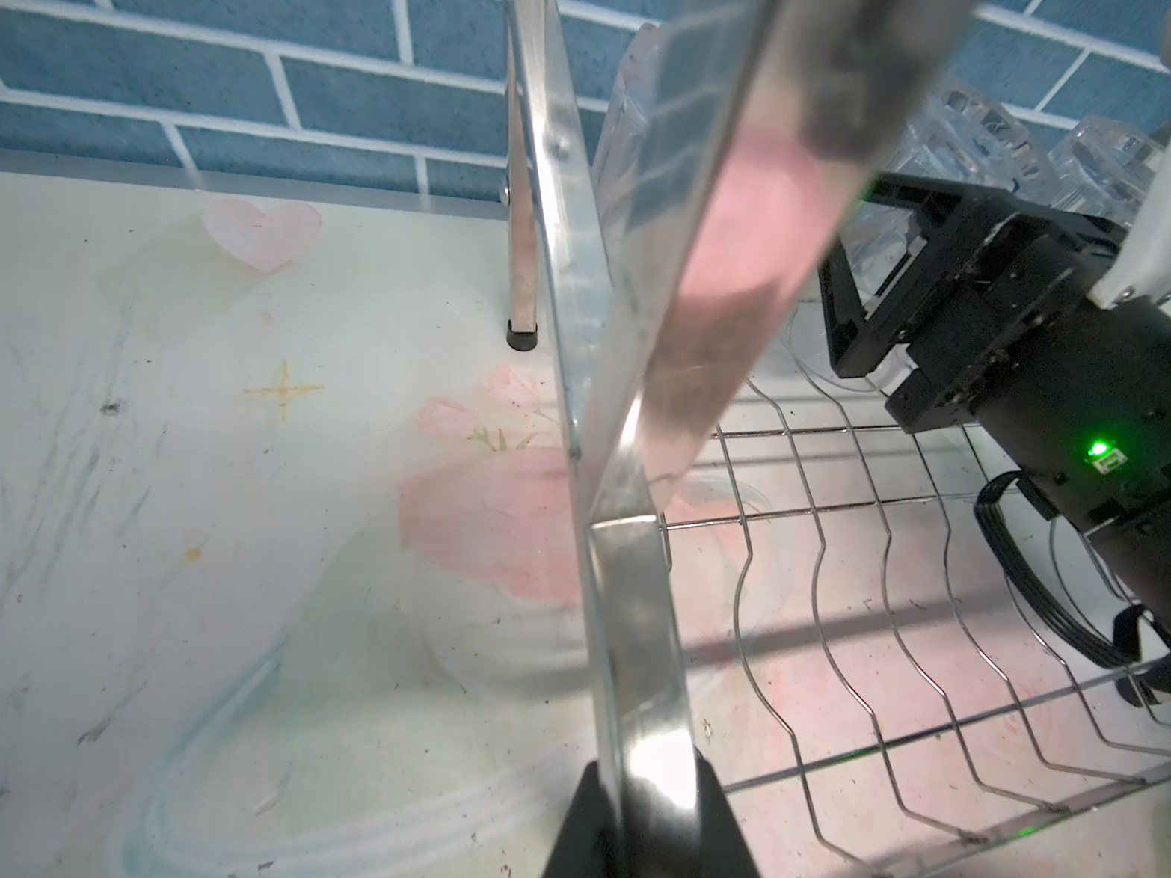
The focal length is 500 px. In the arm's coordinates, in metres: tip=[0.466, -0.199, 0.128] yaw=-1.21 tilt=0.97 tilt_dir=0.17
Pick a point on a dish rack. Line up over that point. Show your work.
Dish rack: at (870, 689)
Spot straight below the gripper: (640, 781)
Gap right in the picture ≈ 0.146 m
Gap up in the picture ≈ 0.033 m
Picture right, in the arm's axes = (cos(yaw), sin(yaw)) = (cos(-1.21), sin(-1.21)) = (0.353, -0.936)
Picture up, in the arm's axes = (-sin(yaw), cos(yaw)) = (0.936, 0.353)
Move = gap right × picture right + gap up × picture up = 0.146 × (0.353, -0.936) + 0.033 × (0.936, 0.353) = (0.082, -0.125) m
New position = tip + move = (0.466, -0.199) + (0.082, -0.125) = (0.548, -0.324) m
Distance to move = √(0.082² + (-0.125)²) = 0.149 m
Lined up before moving (within 0.02 m)? 0.149 ≥ 0.02, so no
